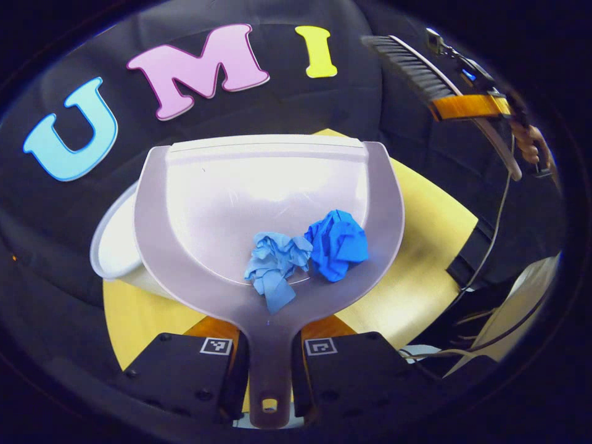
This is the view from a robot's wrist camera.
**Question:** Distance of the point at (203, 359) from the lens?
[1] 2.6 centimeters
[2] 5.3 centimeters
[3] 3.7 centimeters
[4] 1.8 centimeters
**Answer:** [2] 5.3 centimeters

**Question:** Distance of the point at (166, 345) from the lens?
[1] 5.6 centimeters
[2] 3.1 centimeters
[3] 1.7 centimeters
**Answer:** [1] 5.6 centimeters

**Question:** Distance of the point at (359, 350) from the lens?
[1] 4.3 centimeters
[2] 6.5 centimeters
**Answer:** [2] 6.5 centimeters

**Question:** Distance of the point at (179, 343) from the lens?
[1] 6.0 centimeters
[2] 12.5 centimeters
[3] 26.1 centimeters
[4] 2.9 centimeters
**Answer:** [1] 6.0 centimeters

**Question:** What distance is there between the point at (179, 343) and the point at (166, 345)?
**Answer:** 0.6 centimeters

